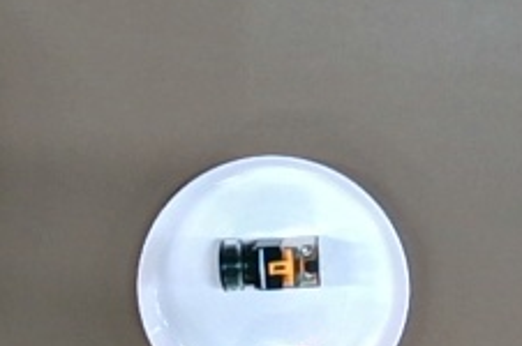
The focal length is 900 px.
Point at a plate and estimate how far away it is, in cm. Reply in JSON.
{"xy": [174, 312], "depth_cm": 62.0}
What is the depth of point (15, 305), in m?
0.64
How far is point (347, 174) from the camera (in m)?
0.61
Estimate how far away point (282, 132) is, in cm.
60.7
